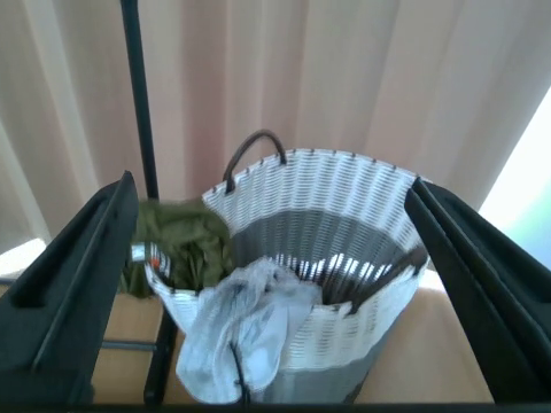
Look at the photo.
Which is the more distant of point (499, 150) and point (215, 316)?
Point (499, 150)

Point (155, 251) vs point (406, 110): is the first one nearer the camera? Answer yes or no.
Yes

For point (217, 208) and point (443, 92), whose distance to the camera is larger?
Point (443, 92)

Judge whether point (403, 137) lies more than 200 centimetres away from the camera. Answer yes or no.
No

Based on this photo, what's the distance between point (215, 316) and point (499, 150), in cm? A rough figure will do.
74 centimetres

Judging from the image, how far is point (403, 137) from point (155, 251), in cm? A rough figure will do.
66 centimetres

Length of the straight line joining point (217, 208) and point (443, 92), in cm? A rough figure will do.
55 centimetres

